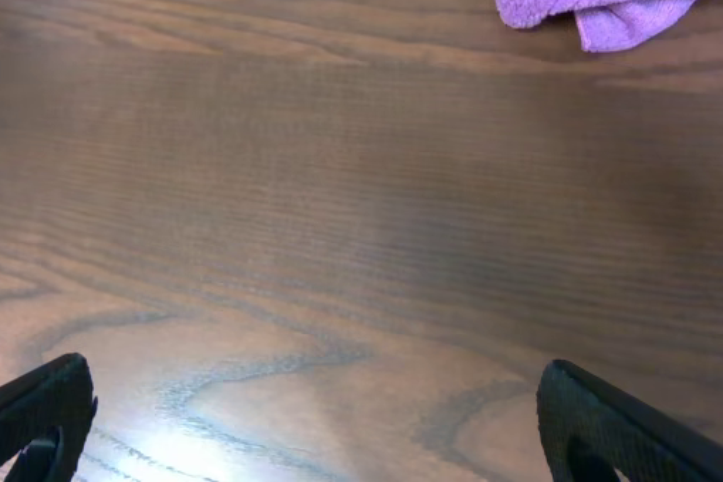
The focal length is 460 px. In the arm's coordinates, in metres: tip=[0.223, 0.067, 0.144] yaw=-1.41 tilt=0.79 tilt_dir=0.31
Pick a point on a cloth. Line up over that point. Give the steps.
Cloth: at (628, 3)
Spot straight below the gripper: (355, 393)
Error right in the image ≈ 0.165 m
Error up in the image ≈ 0.209 m
Image right, in the arm's axes = (cos(yaw), sin(yaw)) = (cos(-1.41), sin(-1.41)) = (0.160, -0.987)
Image up, in the arm's axes = (-sin(yaw), cos(yaw)) = (0.987, 0.160)
Move = error right * image right + error up * image up = 0.165 * (0.160, -0.987) + 0.209 * (0.987, 0.160) = (0.233, -0.129) m
Goal = tip + move = (0.223, 0.067) + (0.233, -0.129) = (0.456, -0.062) m
Distance to move = sqrt(0.233^2 + (-0.129)^2) = 0.266 m
Lined up already (within 0.02 m)? 0.266 >= 0.02, so no
